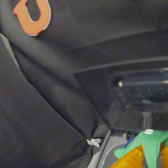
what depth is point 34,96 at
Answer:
Approximately 88.7 centimetres.
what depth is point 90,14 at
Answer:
Approximately 48.3 centimetres.
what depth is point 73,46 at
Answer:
Approximately 62.9 centimetres.
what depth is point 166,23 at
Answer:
Approximately 36.3 centimetres.
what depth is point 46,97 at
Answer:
Approximately 93.8 centimetres.
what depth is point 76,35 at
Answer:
Approximately 57.9 centimetres.
